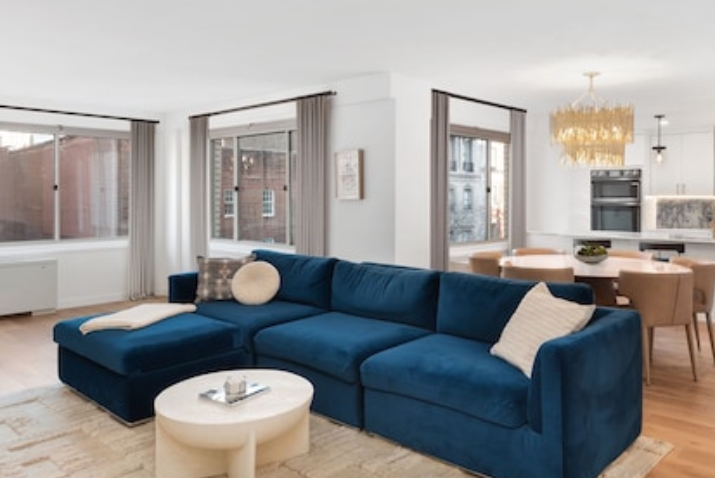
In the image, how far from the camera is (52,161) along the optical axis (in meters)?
7.74

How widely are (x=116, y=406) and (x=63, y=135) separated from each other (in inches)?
202

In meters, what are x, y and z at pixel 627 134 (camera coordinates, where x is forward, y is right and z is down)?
(4.99, 2.27, -0.88)

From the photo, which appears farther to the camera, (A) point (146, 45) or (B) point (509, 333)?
(A) point (146, 45)

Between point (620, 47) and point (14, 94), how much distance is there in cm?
628

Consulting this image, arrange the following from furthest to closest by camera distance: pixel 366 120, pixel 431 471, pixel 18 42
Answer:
pixel 366 120, pixel 18 42, pixel 431 471

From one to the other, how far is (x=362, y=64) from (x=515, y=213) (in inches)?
134

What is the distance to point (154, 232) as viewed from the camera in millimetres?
8403

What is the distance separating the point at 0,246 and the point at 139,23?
4.38m

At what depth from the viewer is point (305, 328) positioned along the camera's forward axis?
3983 millimetres

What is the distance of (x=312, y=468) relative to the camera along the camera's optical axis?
3.05 metres

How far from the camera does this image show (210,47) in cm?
483

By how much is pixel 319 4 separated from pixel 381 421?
8.22 feet

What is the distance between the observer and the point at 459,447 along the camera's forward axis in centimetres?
297

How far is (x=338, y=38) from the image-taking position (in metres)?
4.52

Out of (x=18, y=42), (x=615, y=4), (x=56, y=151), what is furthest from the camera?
(x=56, y=151)

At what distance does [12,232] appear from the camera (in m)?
7.48

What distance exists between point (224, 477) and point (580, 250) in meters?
3.43

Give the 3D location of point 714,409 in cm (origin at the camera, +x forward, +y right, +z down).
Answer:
(375, 228, 109)

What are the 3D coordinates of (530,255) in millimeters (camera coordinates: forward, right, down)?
(5988, 1742, 166)

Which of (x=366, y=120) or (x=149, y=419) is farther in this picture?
(x=366, y=120)

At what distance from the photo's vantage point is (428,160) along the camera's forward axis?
20.0 feet

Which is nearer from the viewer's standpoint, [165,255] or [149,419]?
[149,419]
